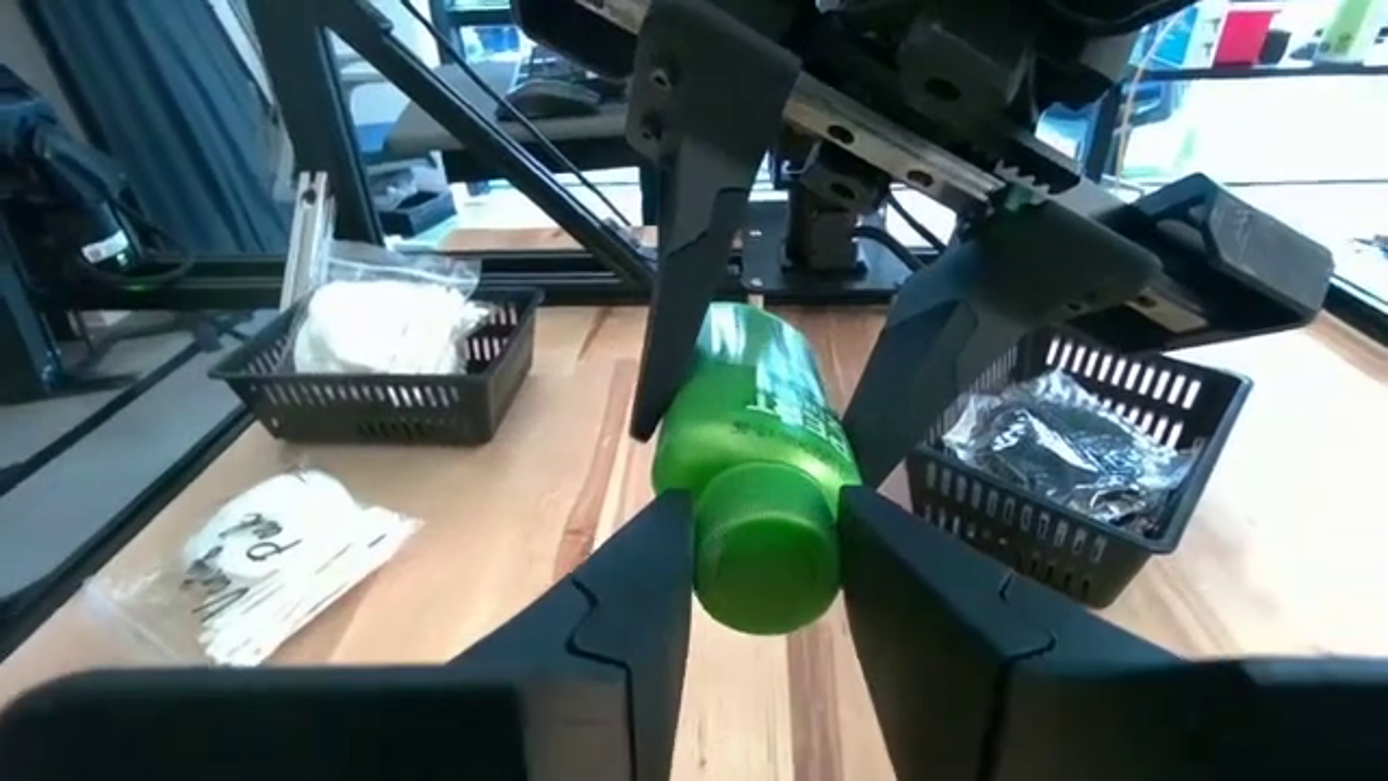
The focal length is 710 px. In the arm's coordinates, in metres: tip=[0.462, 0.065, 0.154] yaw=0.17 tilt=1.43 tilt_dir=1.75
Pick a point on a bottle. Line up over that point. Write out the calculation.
Bottle: at (753, 454)
Spot straight below the gripper: (778, 511)
Error right in the picture: about -0.004 m
Error up in the picture: about 0.008 m
Picture right, in the arm's axes = (cos(yaw), sin(yaw)) = (cos(0.17), sin(0.17)) = (0.986, 0.169)
Picture up, in the arm's axes = (-sin(yaw), cos(yaw)) = (-0.169, 0.986)
Move = error right * picture right + error up * picture up = -0.004 * (0.986, 0.169) + 0.008 * (-0.169, 0.986) = (-0.005, 0.007) m
New position = tip + move = (0.462, 0.065) + (-0.005, 0.007) = (0.457, 0.072) m
Distance to move = sqrt((-0.005)^2 + 0.007^2) = 0.009 m
Lined up before moving (within 0.02 m)? 0.009 < 0.02, so yes
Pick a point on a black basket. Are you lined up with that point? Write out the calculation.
Black basket: at (1178, 398)
Spot straight below the gripper: (778, 511)
Error right in the picture: about 0.219 m
Error up in the picture: about 0.222 m
Picture right, in the arm's axes = (cos(yaw), sin(yaw)) = (cos(0.17), sin(0.17)) = (0.986, 0.169)
Picture up, in the arm's axes = (-sin(yaw), cos(yaw)) = (-0.169, 0.986)
Move = error right * picture right + error up * picture up = 0.219 * (0.986, 0.169) + 0.222 * (-0.169, 0.986) = (0.178, 0.256) m
New position = tip + move = (0.462, 0.065) + (0.178, 0.256) = (0.640, 0.321) m
Distance to move = sqrt(0.178^2 + 0.256^2) = 0.312 m
Lined up (within 0.02 m)? 0.312 >= 0.02, so no
